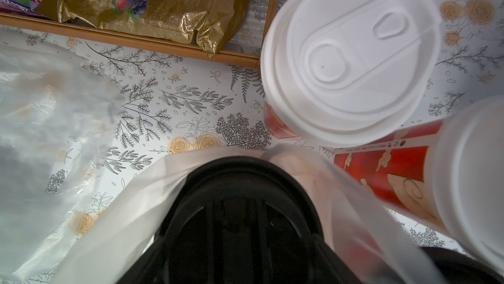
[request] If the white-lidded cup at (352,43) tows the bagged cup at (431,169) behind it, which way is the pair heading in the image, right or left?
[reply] Left.
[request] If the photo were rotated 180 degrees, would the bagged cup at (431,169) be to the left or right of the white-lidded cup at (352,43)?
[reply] Left.
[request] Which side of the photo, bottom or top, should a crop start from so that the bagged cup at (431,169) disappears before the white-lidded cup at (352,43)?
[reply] Bottom.
